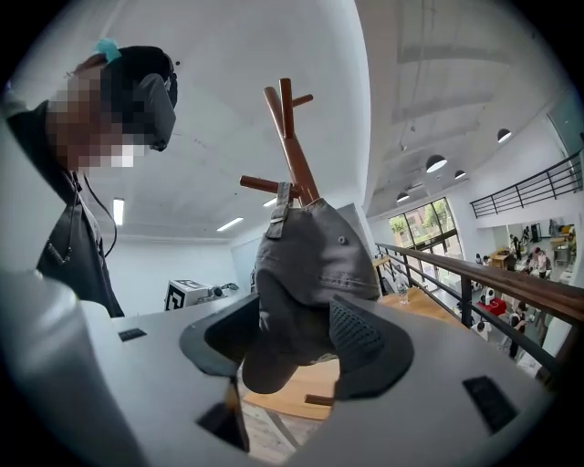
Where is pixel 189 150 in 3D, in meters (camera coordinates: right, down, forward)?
(-1.971, -1.547, 2.038)

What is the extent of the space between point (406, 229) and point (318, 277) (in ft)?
22.165

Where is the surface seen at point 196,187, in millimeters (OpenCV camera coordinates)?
(-2533, -1153, 3119)

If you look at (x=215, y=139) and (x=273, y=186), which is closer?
(x=273, y=186)

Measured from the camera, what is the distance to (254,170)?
3288mm

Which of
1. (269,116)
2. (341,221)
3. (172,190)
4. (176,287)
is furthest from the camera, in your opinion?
(172,190)

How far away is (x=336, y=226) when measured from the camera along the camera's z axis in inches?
5.61

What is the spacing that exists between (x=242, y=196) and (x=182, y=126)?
2.744m

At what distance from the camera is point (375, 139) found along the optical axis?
1078 mm

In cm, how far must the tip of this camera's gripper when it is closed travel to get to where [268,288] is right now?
1.4

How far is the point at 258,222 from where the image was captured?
504.1cm

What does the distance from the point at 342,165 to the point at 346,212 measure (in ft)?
4.626

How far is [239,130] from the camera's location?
210.7 cm

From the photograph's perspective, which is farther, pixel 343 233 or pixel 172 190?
pixel 172 190

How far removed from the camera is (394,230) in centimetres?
510.3

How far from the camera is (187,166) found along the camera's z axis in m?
2.378

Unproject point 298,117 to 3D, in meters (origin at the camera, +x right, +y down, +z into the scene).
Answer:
(0.108, -2.092, 2.109)

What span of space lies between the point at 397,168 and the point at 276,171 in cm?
411.8

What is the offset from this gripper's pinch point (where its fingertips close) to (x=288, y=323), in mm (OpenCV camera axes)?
(3, 38, 15)

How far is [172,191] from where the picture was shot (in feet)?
9.265

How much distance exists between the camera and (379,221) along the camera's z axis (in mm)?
5202

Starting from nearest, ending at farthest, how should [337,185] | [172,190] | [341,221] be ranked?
[341,221], [172,190], [337,185]

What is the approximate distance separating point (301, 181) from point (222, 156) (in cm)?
316.7

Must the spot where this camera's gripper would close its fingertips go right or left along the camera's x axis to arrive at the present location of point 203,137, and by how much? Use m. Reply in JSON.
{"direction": "left", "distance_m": 1.604}

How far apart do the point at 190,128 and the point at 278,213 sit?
282.0 centimetres

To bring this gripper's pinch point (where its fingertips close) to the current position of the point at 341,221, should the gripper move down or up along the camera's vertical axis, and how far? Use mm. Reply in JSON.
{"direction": "up", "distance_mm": 64}

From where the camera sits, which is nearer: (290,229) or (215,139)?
(290,229)
